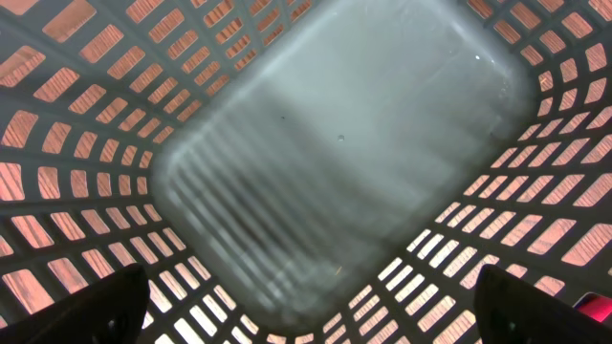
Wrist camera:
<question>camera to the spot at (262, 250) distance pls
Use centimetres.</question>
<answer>31 cm.</answer>
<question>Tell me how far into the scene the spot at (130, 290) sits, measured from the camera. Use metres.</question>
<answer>0.09 m.</answer>
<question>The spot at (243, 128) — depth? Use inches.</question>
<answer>12 in.</answer>
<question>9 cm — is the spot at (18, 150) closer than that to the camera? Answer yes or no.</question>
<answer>No.</answer>
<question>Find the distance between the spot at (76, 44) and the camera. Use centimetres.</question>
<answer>18 cm.</answer>
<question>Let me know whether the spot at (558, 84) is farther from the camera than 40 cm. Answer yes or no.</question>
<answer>No.</answer>
